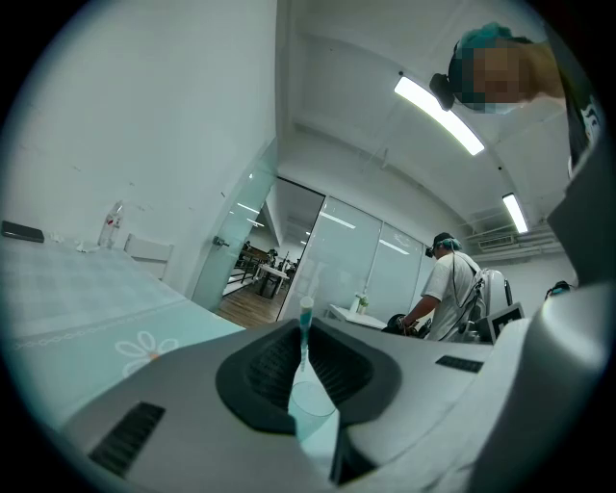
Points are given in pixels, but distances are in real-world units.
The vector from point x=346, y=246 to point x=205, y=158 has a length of 200 centimeters.
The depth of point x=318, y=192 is 224 centimeters.
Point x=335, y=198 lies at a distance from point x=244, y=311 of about 247 centimeters.
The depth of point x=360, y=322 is 144 centimeters.
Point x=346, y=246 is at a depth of 219 centimeters.
